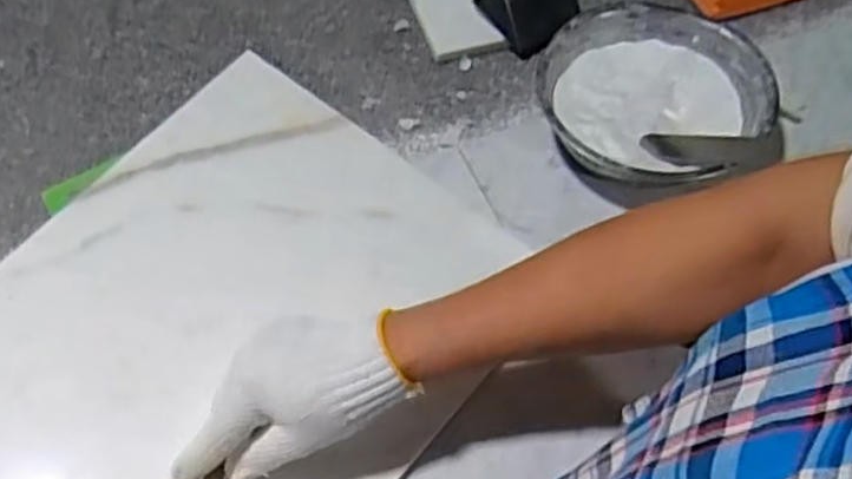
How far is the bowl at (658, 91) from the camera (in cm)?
61.1
